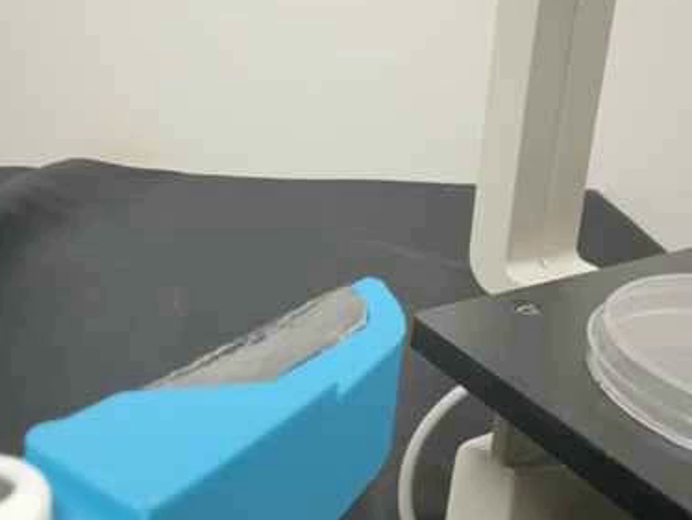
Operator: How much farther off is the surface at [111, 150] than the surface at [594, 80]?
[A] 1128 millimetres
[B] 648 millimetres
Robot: B
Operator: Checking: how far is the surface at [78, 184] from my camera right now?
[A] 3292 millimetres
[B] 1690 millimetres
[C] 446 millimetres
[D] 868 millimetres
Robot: D
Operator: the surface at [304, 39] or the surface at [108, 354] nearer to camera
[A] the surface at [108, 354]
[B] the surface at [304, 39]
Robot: A
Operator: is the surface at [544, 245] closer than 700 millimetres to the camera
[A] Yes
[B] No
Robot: A
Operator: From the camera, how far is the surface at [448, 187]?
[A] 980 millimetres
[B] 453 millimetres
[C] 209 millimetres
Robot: A
